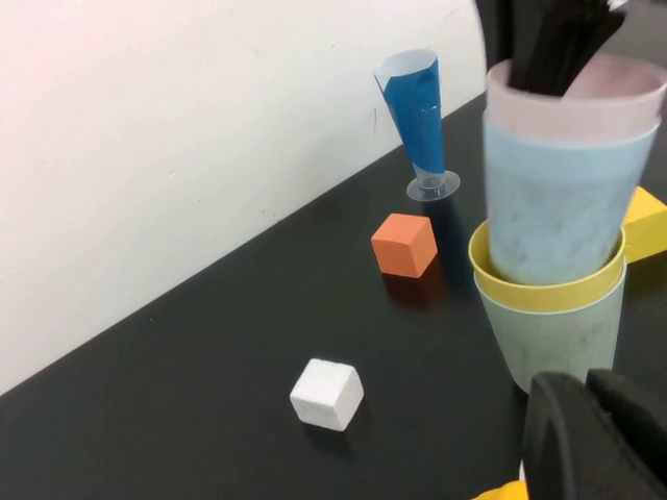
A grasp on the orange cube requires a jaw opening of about 2 inches.
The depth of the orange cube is 19 inches.
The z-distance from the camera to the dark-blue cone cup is 21 inches.
